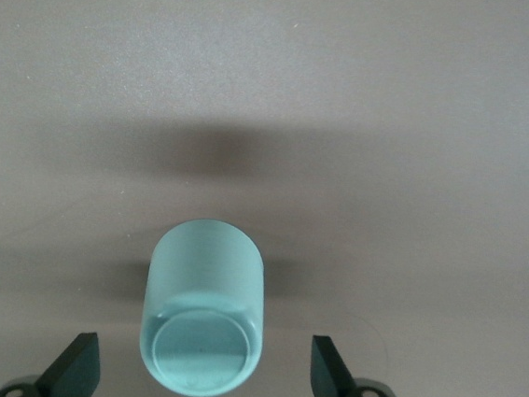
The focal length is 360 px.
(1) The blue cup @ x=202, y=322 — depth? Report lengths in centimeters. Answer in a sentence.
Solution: The blue cup @ x=202, y=322 has a depth from the camera of 16.0 centimeters.
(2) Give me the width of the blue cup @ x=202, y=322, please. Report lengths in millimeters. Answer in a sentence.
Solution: The blue cup @ x=202, y=322 is approximately 58 millimeters in width.
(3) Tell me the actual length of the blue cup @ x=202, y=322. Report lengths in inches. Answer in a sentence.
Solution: The real-world length of the blue cup @ x=202, y=322 comes to approximately 4.0 inches.
